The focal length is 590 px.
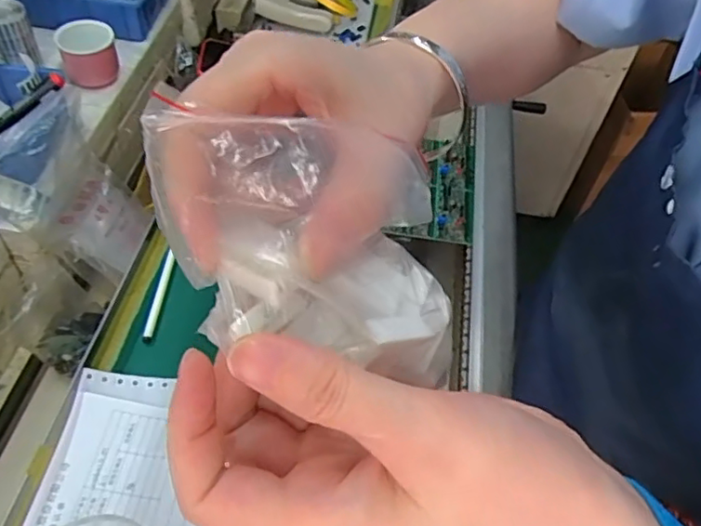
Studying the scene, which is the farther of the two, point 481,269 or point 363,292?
point 481,269

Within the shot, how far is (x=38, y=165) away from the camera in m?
0.58

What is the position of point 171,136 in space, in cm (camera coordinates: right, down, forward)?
(-4.9, -3.4, 16.1)

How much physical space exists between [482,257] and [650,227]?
1.308 ft

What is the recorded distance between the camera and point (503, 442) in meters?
0.15

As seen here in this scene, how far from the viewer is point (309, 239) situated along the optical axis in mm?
161

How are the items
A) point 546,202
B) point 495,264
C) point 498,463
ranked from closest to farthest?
point 498,463 → point 495,264 → point 546,202

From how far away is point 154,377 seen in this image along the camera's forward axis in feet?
1.68

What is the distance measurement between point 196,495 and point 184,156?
0.09 metres

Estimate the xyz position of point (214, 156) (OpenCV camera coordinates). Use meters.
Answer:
(-0.037, -0.029, 0.160)

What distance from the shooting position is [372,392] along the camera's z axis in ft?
0.51

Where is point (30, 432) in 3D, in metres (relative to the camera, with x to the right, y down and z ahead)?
(-0.322, 0.171, 0.595)

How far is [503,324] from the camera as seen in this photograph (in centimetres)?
56.9

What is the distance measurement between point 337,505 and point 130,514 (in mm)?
353

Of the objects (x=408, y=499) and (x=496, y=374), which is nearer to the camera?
(x=408, y=499)

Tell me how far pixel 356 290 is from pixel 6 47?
66.5 cm

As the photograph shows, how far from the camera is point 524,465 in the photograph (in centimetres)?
15.0

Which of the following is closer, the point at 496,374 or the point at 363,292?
the point at 363,292

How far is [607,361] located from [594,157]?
139.7 centimetres

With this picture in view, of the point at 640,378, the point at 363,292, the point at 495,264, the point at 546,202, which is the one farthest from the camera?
the point at 546,202

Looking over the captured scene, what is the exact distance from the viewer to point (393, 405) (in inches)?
6.01

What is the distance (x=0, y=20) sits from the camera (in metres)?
0.65

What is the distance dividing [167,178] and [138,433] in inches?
14.71
